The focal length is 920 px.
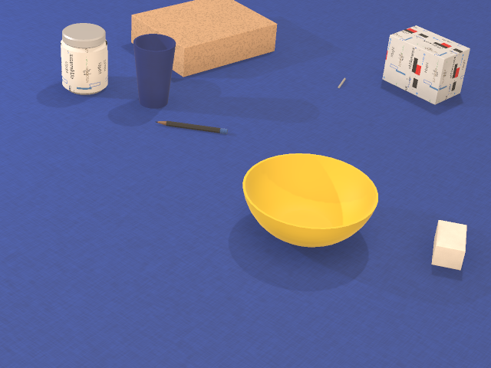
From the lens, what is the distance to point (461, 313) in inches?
42.95

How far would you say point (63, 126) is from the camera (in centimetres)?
138.9

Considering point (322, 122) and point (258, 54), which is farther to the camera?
point (258, 54)

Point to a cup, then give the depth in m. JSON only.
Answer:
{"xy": [153, 68], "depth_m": 1.411}

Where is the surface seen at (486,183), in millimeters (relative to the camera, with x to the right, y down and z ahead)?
(351, -1, 1340)

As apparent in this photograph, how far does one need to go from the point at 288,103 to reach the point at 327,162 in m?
0.278

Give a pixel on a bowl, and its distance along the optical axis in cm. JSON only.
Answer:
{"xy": [309, 198], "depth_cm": 125.3}

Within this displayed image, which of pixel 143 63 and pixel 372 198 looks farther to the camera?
pixel 143 63

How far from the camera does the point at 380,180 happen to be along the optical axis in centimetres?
132.6

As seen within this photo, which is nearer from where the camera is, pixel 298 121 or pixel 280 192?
pixel 280 192

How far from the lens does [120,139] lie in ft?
4.499

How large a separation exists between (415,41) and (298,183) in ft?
1.397

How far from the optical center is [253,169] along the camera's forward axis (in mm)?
1213

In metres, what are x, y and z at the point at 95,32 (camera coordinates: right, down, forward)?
(-0.236, -0.239, 1.450)

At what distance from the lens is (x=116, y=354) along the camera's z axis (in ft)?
3.258

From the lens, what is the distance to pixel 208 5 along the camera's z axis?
1.685m

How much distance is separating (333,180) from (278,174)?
7.6cm

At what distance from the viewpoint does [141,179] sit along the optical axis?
50.53 inches

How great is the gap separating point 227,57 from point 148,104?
21.3 cm
